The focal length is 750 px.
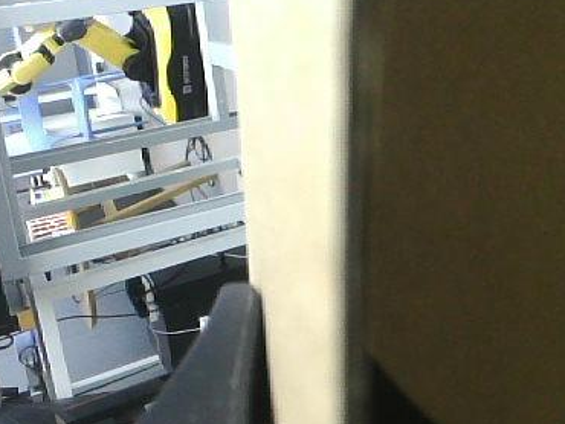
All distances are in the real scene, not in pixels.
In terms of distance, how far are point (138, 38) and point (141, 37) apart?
27mm

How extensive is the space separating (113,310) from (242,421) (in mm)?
4490

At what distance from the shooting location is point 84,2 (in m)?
2.856

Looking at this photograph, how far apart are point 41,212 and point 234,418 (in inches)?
134.44

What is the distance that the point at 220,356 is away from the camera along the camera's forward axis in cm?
9.4

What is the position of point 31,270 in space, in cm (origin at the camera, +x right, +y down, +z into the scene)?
(-100.5, 23.3, 305.4)

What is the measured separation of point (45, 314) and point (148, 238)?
0.582 metres

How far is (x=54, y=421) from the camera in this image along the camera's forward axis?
2.605 meters

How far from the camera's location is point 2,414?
276.2cm

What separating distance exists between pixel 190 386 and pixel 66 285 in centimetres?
326.3

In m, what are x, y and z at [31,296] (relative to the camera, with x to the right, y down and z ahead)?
(-1.053, 0.352, 3.214)

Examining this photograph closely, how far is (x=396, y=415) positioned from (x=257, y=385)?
20mm

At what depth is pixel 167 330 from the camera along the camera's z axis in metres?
3.817

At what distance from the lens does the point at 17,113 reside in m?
4.495

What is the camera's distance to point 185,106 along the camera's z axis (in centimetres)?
378.7

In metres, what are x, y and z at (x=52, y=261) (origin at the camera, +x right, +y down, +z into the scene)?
(-0.929, 0.198, 3.082)

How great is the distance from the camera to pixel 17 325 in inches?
124.74

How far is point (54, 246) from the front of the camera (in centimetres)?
307.6
